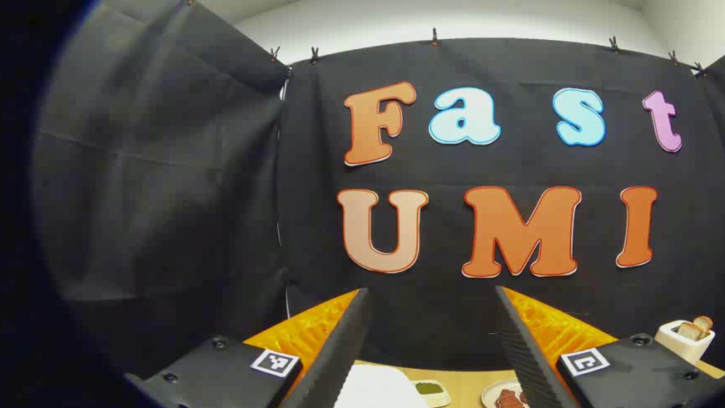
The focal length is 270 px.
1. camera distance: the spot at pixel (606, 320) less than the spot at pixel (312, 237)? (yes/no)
Yes.
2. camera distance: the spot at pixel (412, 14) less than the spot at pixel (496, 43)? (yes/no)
No.
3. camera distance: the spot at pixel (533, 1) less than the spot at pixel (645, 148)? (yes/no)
No.
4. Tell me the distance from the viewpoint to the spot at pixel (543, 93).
Its depth is about 605mm.
